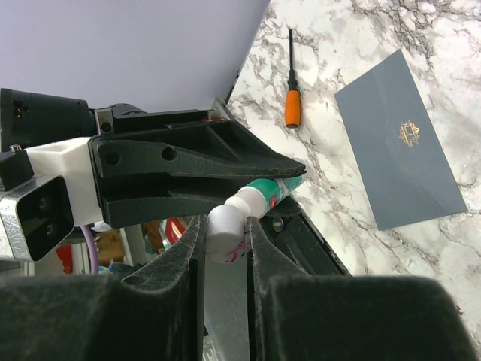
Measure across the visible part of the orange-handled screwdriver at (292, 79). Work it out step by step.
True size ≈ 16.7 cm
Endpoints: (292, 40), (292, 128)
Size in the image = 128 - 40 = 88 px
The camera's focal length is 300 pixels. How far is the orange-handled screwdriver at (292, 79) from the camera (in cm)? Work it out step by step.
Depth = focal length * true size / size in the image = 300 * 16.7 / 88 = 56.9 cm
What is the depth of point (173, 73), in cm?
66.6
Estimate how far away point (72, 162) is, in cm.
18.1
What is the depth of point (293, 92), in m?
0.523
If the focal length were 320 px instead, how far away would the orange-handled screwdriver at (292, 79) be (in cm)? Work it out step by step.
Depth = focal length * true size / size in the image = 320 * 16.7 / 88 = 60.7 cm
